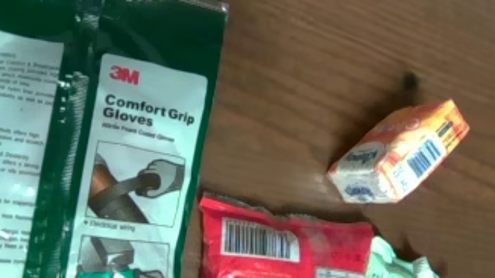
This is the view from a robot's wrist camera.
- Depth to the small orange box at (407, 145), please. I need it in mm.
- 280 millimeters
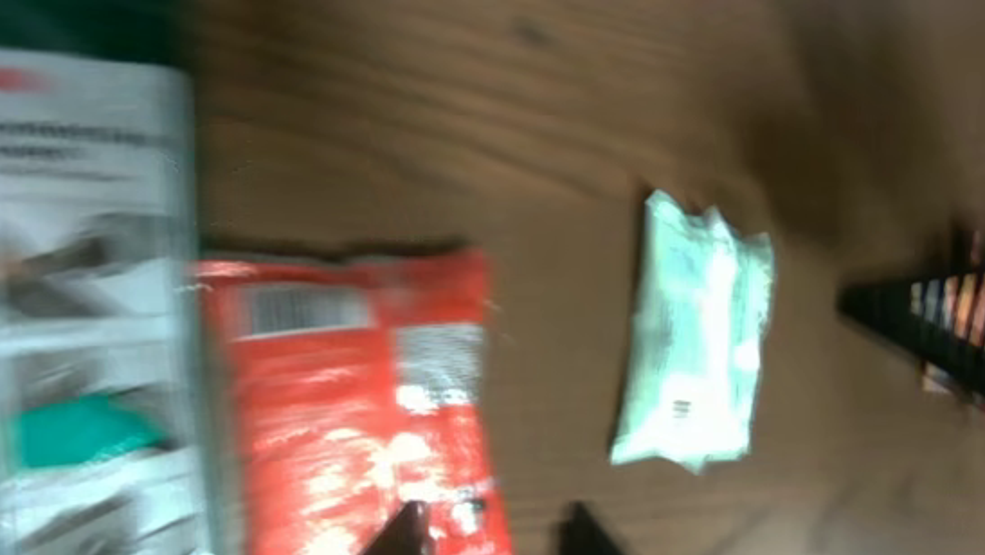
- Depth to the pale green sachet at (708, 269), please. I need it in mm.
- 298 millimeters
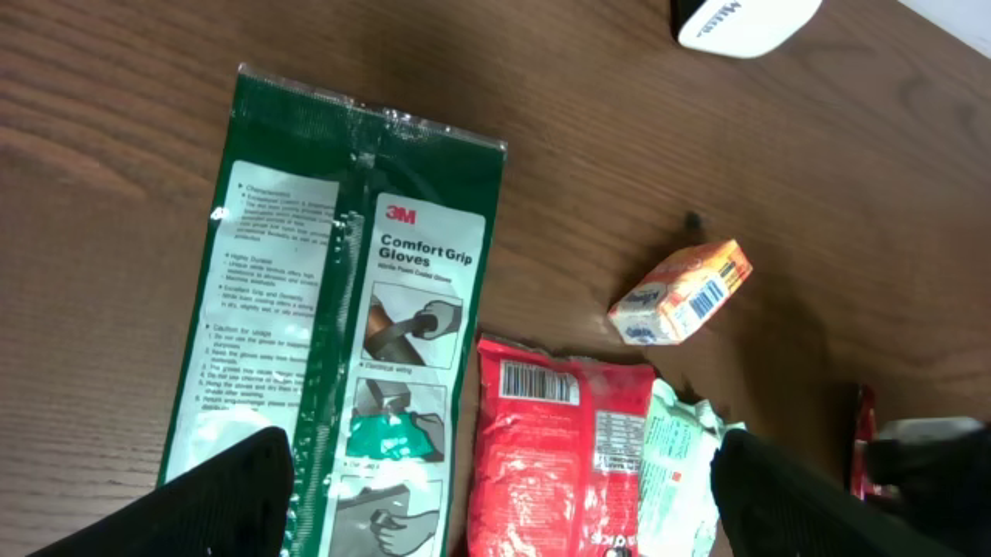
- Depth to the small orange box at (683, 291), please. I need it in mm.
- 277 millimeters
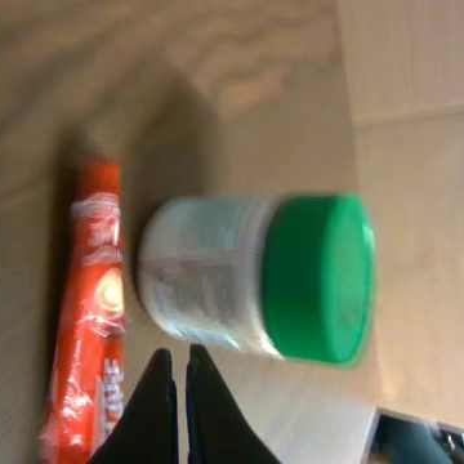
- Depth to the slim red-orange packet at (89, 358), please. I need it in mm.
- 145 millimeters
